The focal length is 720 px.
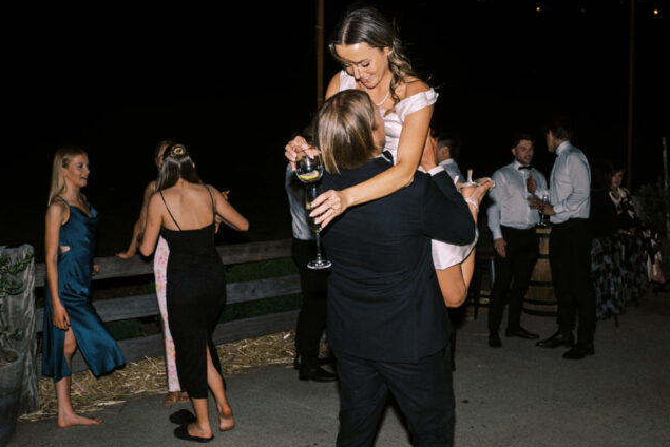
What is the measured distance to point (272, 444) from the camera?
490 centimetres

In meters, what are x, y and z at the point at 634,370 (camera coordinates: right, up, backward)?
(2.62, -1.29, -6.15)

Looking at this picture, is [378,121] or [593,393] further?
[593,393]

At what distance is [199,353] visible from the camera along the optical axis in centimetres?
482

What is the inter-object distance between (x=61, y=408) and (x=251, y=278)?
2.80m

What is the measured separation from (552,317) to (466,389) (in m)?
2.91

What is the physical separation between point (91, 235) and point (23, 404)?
136 cm

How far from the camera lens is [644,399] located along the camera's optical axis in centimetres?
547

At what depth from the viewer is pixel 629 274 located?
8145 mm

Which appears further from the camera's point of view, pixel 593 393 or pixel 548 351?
pixel 548 351

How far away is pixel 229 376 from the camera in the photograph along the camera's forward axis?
6385 mm

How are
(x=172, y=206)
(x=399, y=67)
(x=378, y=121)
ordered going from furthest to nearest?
(x=172, y=206), (x=399, y=67), (x=378, y=121)

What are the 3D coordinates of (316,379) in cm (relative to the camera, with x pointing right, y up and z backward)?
(-15, -131, -618)

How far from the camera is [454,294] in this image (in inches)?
125

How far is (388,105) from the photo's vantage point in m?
3.39

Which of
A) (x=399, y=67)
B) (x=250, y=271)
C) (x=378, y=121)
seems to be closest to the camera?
(x=378, y=121)

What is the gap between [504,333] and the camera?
7.43 metres

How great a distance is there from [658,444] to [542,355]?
203 centimetres

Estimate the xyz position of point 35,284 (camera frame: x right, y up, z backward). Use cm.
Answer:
(-226, -45, -573)

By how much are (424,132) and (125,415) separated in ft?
11.8

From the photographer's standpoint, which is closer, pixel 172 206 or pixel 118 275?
pixel 172 206

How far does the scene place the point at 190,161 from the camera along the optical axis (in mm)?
4923

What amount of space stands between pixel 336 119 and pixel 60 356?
11.4ft
